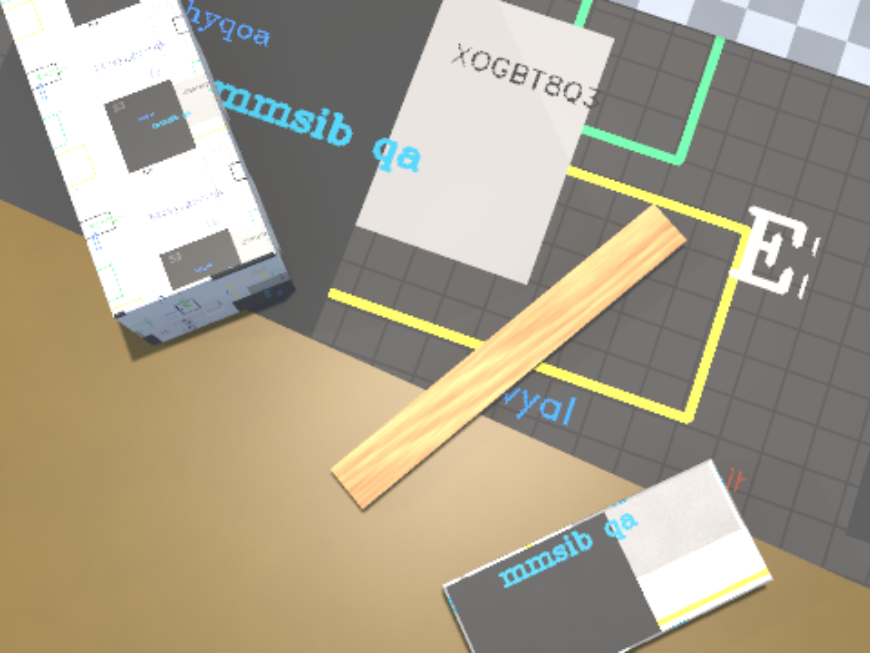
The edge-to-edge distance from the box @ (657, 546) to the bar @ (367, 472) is 36 mm.
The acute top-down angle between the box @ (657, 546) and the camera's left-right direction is 25 degrees.
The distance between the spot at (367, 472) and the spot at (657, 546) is 98 mm.
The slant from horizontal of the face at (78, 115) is 0 degrees.
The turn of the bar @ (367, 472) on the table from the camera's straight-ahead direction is 55 degrees.
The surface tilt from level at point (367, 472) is 0 degrees.
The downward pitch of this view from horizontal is 79 degrees.
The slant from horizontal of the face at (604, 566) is 0 degrees.
